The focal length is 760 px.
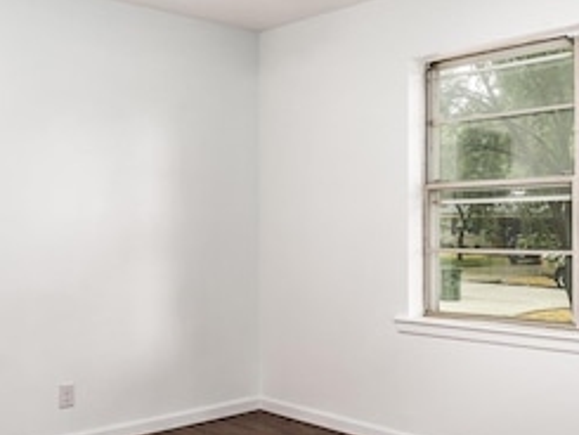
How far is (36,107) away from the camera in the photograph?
4.35m

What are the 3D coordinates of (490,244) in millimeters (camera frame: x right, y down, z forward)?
(1117, 153, 4140)

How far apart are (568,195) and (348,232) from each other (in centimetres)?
142

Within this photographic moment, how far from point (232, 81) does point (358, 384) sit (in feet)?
7.12

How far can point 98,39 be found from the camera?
459cm

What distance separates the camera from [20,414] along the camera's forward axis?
4.26 meters

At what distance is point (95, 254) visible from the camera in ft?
15.0

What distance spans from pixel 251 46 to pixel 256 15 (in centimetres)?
42

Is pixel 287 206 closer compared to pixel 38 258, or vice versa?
pixel 38 258

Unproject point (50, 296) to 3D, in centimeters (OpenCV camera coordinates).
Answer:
(-131, 45, 438)

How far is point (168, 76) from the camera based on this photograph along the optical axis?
4.89m

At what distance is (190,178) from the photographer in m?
4.99

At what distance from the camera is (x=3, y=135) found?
167 inches

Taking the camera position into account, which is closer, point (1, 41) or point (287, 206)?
point (1, 41)

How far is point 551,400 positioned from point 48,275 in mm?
2779

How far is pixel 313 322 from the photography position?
4928mm

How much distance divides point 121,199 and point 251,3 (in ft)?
4.62

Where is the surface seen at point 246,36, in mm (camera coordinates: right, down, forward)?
(-274, -1229, 5300)

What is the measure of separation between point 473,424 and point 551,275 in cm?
90

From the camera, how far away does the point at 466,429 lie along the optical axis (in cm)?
401
